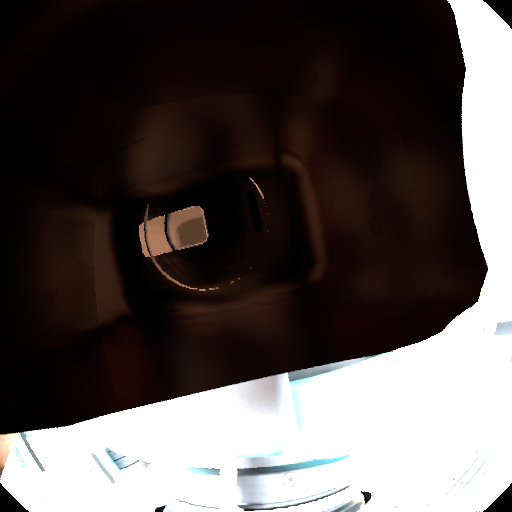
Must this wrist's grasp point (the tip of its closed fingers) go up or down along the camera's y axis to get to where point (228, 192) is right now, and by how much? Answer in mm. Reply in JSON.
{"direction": "up", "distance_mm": 29}

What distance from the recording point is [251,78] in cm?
2.4

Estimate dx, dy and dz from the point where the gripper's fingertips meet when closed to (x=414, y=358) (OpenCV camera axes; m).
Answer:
(0.211, 0.122, 0.027)

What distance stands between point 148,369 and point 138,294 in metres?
0.05

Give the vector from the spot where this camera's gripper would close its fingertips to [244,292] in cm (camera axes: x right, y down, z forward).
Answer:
(0.5, 0.1, -10.0)

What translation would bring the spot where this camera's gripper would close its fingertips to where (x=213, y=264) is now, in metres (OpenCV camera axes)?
(-0.005, -0.007, -0.096)

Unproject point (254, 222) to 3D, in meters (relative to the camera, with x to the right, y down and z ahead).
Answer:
(0.000, -0.010, 0.061)

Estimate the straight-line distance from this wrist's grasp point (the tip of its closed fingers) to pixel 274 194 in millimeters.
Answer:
103

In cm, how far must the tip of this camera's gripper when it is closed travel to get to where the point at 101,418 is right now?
97.3

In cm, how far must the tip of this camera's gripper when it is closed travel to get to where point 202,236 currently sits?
9.9

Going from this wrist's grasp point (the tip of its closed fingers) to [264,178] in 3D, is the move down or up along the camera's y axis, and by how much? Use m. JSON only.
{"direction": "up", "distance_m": 0.033}

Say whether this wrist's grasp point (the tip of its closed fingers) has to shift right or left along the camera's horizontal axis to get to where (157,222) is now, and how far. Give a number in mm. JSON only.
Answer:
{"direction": "left", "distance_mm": 24}

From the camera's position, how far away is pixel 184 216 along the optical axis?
0.06 meters

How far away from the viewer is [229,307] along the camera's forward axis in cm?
5.3

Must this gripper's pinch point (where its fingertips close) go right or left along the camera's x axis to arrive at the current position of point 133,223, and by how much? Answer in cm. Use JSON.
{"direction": "left", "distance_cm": 3.5}

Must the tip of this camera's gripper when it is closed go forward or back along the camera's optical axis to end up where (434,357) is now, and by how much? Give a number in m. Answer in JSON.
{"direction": "forward", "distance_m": 0.021}

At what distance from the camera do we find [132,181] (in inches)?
1.90

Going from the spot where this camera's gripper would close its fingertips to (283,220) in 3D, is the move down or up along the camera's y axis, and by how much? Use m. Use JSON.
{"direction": "up", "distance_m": 0.020}

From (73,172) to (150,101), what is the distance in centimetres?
2.7

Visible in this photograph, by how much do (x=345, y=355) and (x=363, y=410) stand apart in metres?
0.04
